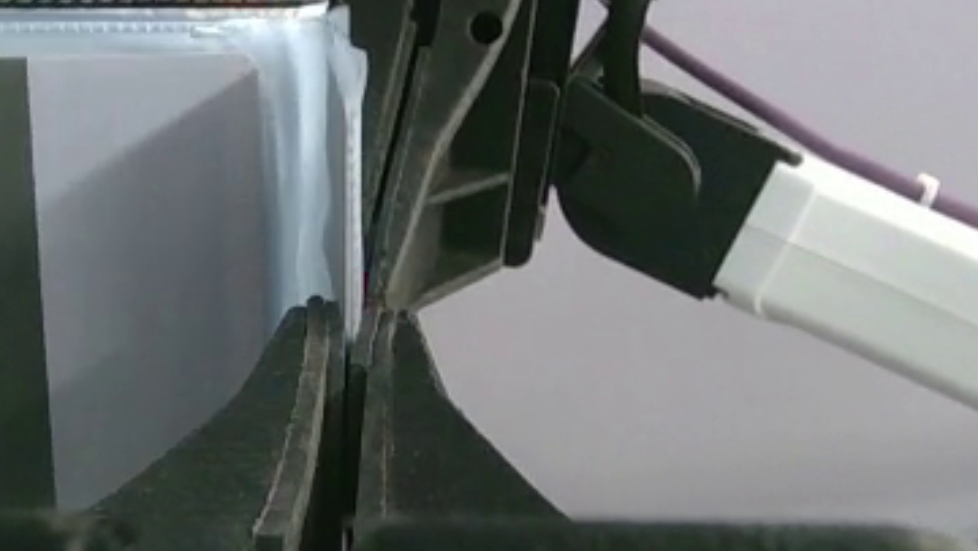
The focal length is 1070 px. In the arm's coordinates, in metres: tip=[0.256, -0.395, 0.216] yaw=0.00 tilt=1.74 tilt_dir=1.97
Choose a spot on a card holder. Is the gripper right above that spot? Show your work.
Card holder: at (36, 204)
Where the gripper would land: (215, 387)
Error right in the image ≈ -0.036 m
Error up in the image ≈ 0.001 m
Image right, in the arm's axes = (cos(yaw), sin(yaw)) = (cos(0.00), sin(0.00)) = (1.000, 0.000)
Image up, in the arm's axes = (-sin(yaw), cos(yaw)) = (0.000, 1.000)
Move = error right * image right + error up * image up = -0.036 * (1.000, 0.000) + 0.001 * (0.000, 1.000) = (-0.036, 0.001) m
Target = tip + move = (0.256, -0.395) + (-0.036, 0.001) = (0.220, -0.394) m
Distance to move = sqrt((-0.036)^2 + 0.001^2) = 0.036 m
Lined up (within 0.02 m)? 0.036 >= 0.02, so no
